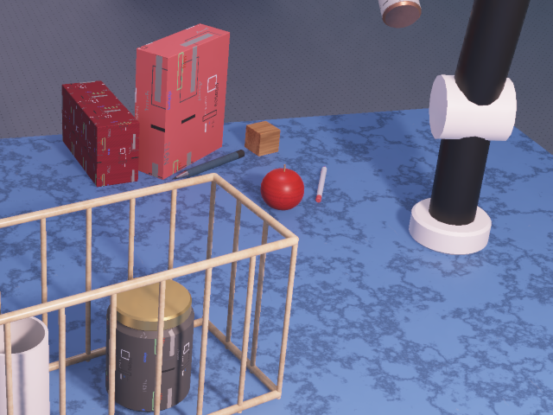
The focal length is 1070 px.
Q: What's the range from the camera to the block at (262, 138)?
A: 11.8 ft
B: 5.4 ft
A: B
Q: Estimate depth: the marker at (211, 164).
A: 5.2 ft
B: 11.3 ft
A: A
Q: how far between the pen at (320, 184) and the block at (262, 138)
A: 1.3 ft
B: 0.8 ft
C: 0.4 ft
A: C
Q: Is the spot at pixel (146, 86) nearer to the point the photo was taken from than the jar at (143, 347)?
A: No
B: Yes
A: A
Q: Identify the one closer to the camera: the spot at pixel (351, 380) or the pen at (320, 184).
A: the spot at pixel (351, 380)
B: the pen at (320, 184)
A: A
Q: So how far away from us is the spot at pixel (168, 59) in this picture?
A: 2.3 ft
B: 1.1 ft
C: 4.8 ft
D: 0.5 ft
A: C
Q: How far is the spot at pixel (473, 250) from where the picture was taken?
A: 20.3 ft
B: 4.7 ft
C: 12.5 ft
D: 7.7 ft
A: B
